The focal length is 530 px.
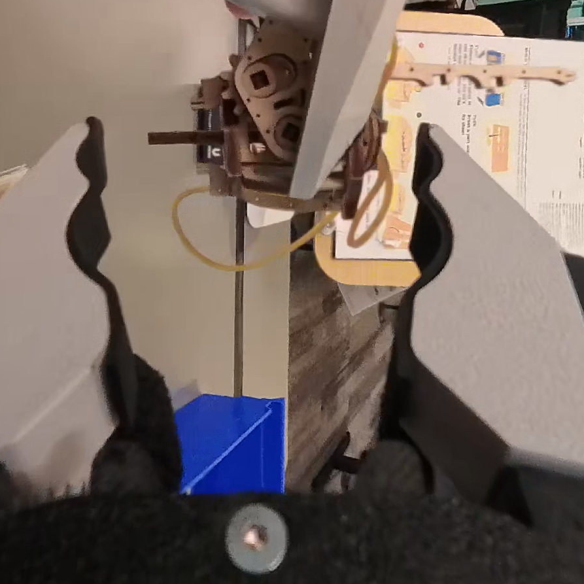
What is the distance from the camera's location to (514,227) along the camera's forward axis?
0.095 metres

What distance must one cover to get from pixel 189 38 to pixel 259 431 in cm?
44.9

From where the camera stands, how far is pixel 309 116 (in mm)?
113

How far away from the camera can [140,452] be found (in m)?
0.066

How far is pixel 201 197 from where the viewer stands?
1.969 ft

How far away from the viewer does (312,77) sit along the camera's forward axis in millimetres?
116

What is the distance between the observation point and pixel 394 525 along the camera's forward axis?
0.057 m

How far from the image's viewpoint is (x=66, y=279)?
0.272ft

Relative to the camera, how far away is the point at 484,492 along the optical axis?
0.239 ft

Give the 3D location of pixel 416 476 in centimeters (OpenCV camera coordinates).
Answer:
(1.3, 1.9, 6.4)

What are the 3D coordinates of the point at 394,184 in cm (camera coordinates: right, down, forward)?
(12.5, -13.7, 64.0)

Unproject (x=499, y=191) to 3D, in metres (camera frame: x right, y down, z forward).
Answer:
(0.040, -0.020, 0.103)

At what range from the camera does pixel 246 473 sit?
0.663m
